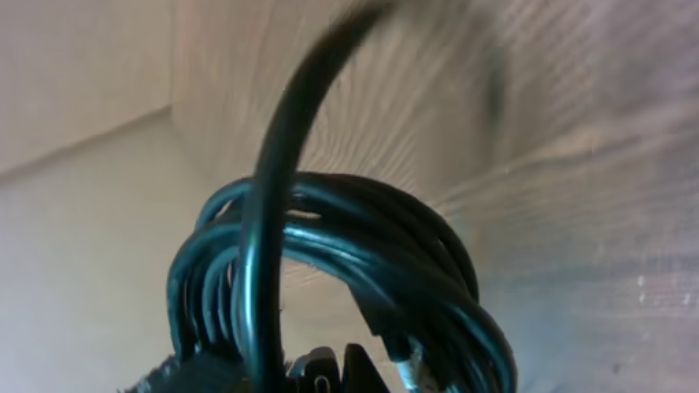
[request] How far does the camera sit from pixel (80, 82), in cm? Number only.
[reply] 59.7
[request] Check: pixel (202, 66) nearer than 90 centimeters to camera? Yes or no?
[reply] Yes
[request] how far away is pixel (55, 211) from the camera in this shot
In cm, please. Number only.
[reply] 74.6
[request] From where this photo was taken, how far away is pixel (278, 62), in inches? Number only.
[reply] 16.4
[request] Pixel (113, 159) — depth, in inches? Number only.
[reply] 31.9
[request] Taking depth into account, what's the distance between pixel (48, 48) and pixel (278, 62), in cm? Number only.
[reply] 30.4
